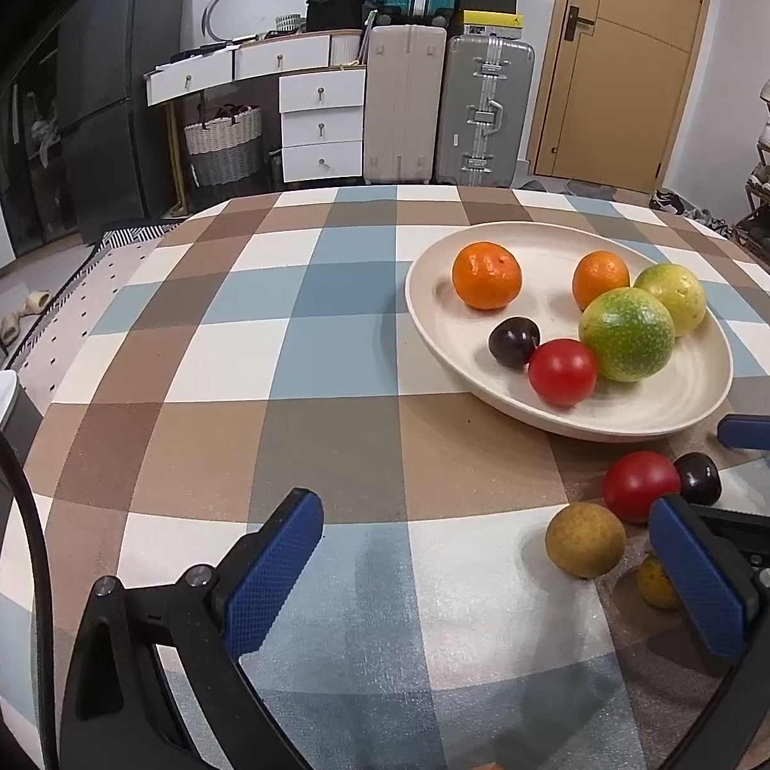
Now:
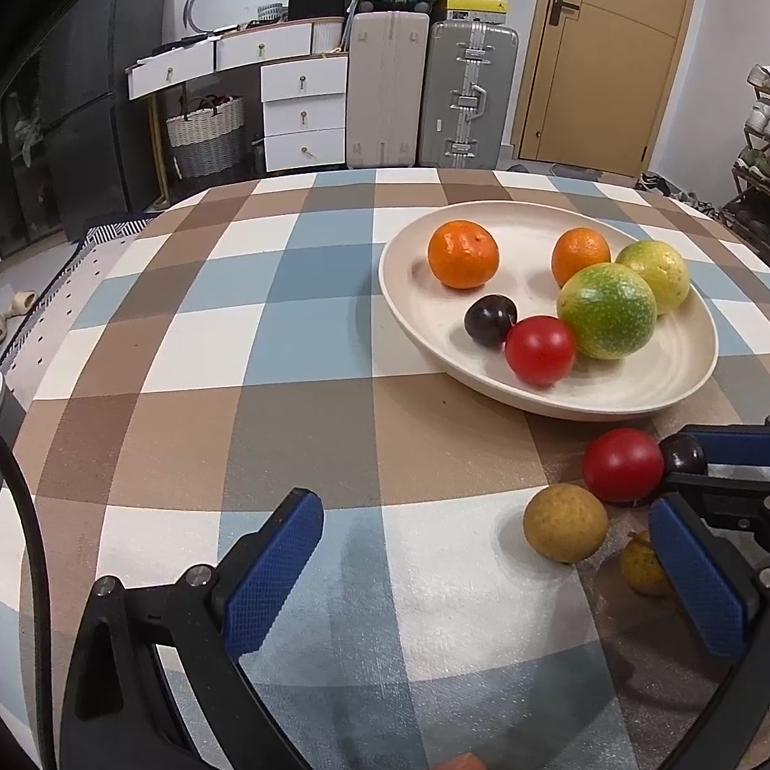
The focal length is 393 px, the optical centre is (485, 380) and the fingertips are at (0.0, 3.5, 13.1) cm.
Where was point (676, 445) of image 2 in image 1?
[690, 464]
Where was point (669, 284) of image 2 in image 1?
[686, 307]
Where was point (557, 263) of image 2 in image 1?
[578, 286]
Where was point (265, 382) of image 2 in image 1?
[292, 397]
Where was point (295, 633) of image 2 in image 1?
[317, 643]
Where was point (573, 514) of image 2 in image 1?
[594, 531]
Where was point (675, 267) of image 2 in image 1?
[692, 290]
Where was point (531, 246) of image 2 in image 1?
[552, 267]
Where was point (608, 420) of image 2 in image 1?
[627, 441]
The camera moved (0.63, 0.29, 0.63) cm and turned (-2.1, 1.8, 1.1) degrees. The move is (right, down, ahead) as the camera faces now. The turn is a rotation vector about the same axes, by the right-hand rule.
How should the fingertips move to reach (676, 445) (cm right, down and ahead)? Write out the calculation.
In image 1: (690, 464)
Lens distortion: too large to triangulate
Depth ≈ 17.0 cm
Right of the camera ≈ 9.1 cm
Down from the camera ≈ 3.1 cm
From the fingertips = (right, down, depth) - fingertips = (9.1, 3.1, 17.0) - (0.0, 3.5, 13.1) = (9.1, -0.4, 3.9) cm
Between the fingers? no
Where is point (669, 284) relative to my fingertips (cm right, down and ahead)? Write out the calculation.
In image 1: (686, 307)
Lens distortion: too large to triangulate
Depth ≈ 24.4 cm
Right of the camera ≈ 12.8 cm
Down from the camera ≈ -6.6 cm
From the fingertips = (right, down, depth) - fingertips = (12.8, -6.6, 24.4) - (0.0, 3.5, 13.1) = (12.8, -10.1, 11.3) cm
Between the fingers? no
